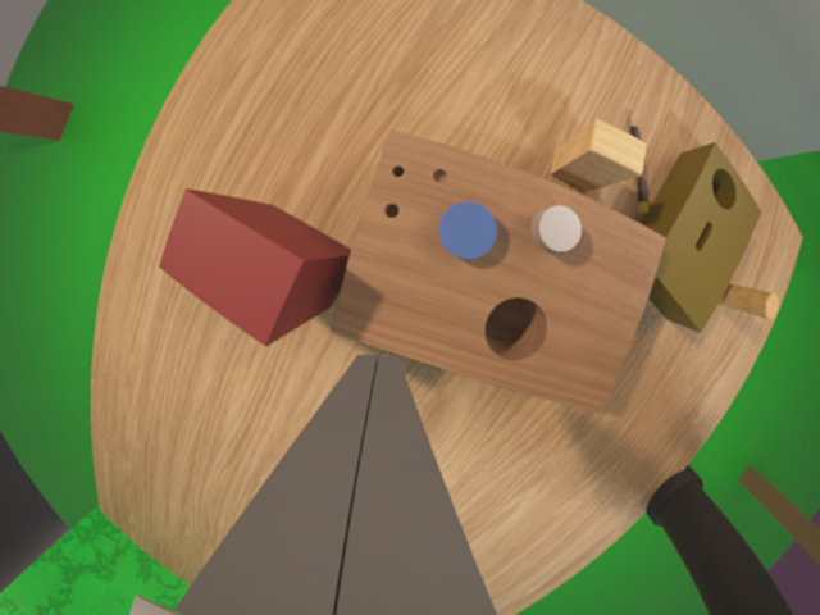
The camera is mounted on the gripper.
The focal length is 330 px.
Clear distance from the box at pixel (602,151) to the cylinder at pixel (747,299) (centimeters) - 18.1 centimetres
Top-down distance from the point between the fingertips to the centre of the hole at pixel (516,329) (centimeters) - 7.3 centimetres
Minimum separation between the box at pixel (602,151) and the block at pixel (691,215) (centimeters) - 5.8 centimetres
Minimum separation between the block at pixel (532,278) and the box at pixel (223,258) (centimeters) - 1.1 centimetres
